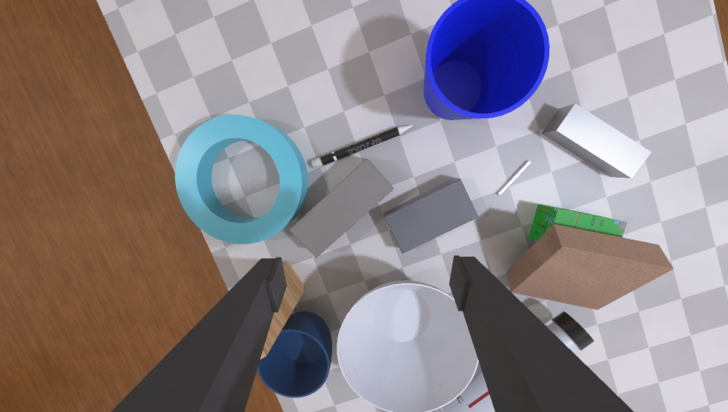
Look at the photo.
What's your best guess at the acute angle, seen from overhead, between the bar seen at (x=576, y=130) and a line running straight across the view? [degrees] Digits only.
31
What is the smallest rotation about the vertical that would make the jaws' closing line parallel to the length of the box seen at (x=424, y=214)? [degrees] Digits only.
27
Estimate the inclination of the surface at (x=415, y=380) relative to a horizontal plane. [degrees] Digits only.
63
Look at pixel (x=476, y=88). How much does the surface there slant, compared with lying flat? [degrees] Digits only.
1
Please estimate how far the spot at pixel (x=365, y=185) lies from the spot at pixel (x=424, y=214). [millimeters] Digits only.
59
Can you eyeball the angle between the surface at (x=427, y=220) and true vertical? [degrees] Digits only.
90
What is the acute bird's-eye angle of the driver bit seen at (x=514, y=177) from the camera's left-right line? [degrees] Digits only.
50
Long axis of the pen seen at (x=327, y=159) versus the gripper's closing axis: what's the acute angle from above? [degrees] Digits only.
20
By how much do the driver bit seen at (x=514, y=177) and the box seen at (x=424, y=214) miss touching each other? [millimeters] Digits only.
29
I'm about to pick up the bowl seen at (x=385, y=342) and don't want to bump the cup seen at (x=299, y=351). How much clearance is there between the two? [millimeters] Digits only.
15
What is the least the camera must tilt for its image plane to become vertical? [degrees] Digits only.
82
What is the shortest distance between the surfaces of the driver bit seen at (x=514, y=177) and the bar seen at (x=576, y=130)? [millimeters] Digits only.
26
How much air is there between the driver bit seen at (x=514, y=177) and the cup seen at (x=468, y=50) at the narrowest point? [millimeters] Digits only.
67
